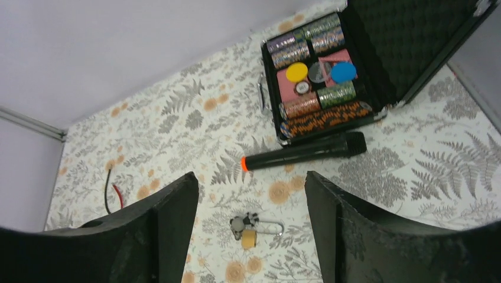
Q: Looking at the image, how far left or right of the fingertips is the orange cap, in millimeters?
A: left 21
